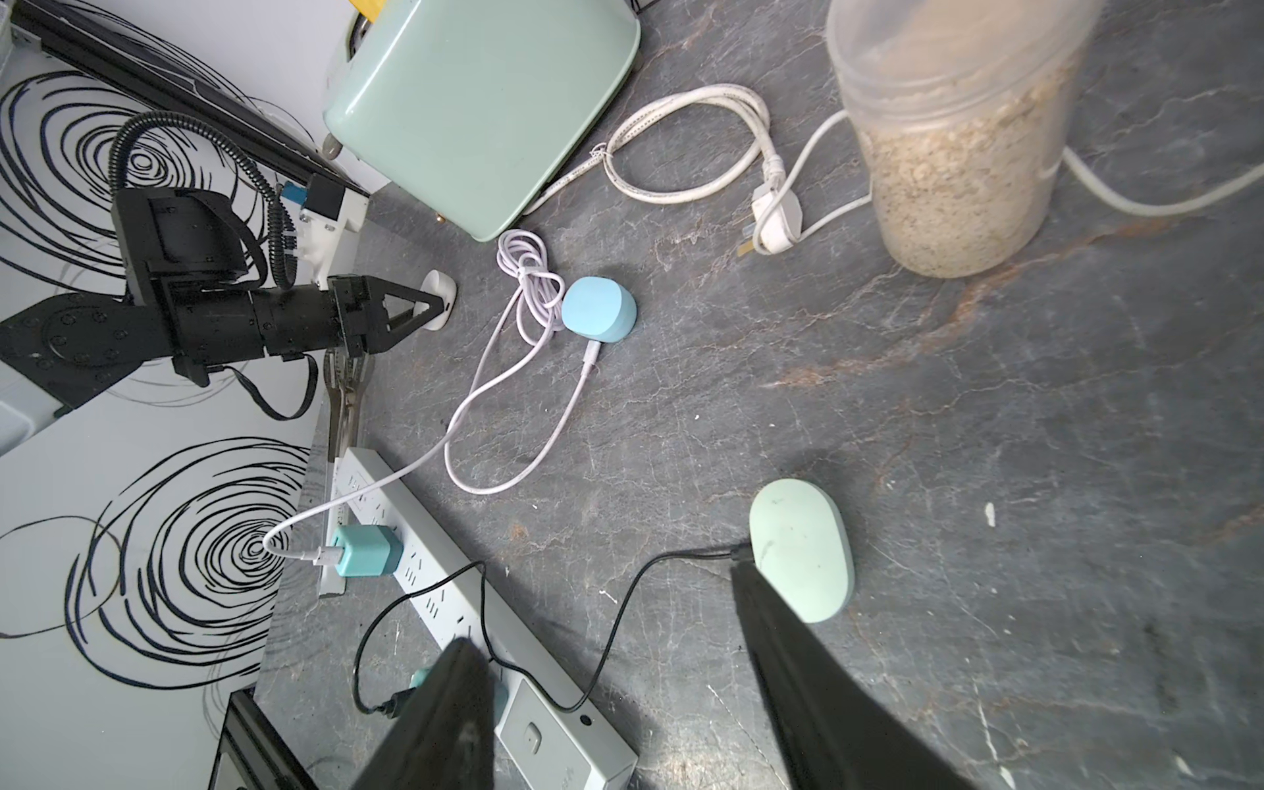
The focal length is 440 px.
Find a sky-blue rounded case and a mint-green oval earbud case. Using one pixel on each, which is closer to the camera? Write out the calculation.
Sky-blue rounded case: at (598, 307), depth ≈ 33.4 cm
Mint-green oval earbud case: at (800, 557), depth ≈ 21.7 cm
Compare the depths: 21.7 < 33.4
Answer: mint-green oval earbud case
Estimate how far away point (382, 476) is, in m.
0.45
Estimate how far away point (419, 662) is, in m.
0.35
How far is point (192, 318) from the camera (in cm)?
34.2
